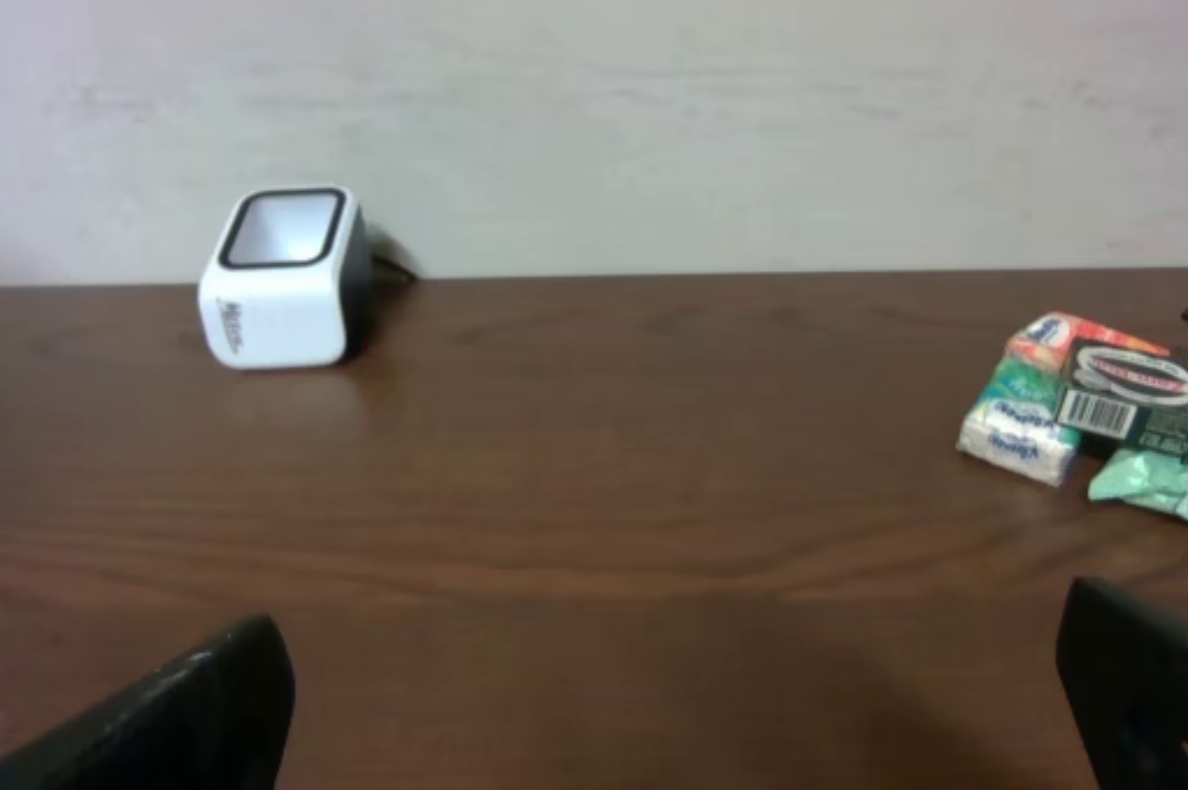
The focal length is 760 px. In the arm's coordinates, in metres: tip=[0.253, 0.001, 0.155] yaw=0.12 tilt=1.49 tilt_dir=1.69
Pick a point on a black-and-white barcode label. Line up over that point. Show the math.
Black-and-white barcode label: pixel (1091, 414)
Going straight down, the gripper lands: below the picture
Offset right in the picture ~ 0.214 m
Offset up in the picture ~ 0.252 m
Picture right, in the arm's axes = (cos(yaw), sin(yaw)) = (cos(0.12), sin(0.12)) = (0.993, 0.120)
Picture up, in the arm's axes = (-sin(yaw), cos(yaw)) = (-0.120, 0.993)
Move = offset right * picture right + offset up * picture up = 0.214 * (0.993, 0.120) + 0.252 * (-0.120, 0.993) = (0.182, 0.276) m
Goal = tip + move = (0.253, 0.001) + (0.182, 0.276) = (0.435, 0.277) m
Length of the move = sqrt(0.182**2 + 0.276**2) = 0.331 m
Lined up before moving (within 0.02 m)? 0.331 >= 0.02, so no
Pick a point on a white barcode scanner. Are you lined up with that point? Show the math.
White barcode scanner: pixel (284, 284)
Going straight down, the gripper lands: below the picture
Offset right in the picture ~ -0.230 m
Offset up in the picture ~ 0.369 m
Picture right, in the arm's axes = (cos(yaw), sin(yaw)) = (cos(0.12), sin(0.12)) = (0.993, 0.120)
Picture up, in the arm's axes = (-sin(yaw), cos(yaw)) = (-0.120, 0.993)
Move = offset right * picture right + offset up * picture up = -0.230 * (0.993, 0.120) + 0.369 * (-0.120, 0.993) = (-0.273, 0.339) m
Goal = tip + move = (0.253, 0.001) + (-0.273, 0.339) = (-0.020, 0.340) m
Length of the move = sqrt((-0.273)**2 + 0.339**2) = 0.435 m
Lined up (within 0.02 m)? 0.435 >= 0.02, so no
